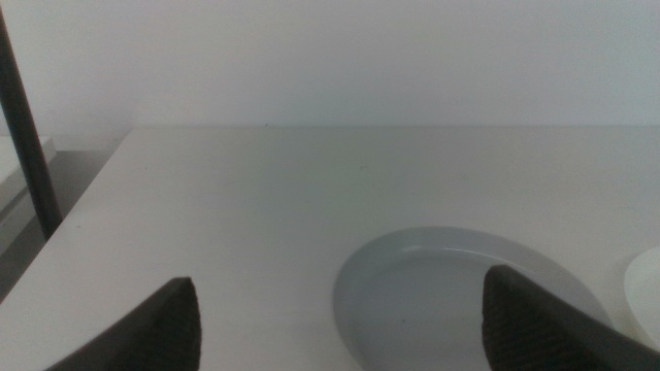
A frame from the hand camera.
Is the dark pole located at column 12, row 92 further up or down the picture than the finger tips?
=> up
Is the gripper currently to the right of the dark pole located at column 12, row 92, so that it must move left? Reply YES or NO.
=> YES
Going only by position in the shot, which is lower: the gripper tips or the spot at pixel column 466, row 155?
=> the gripper tips
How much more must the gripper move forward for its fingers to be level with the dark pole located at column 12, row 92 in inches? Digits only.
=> 10.4
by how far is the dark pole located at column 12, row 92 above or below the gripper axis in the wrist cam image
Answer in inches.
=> 0.2 up
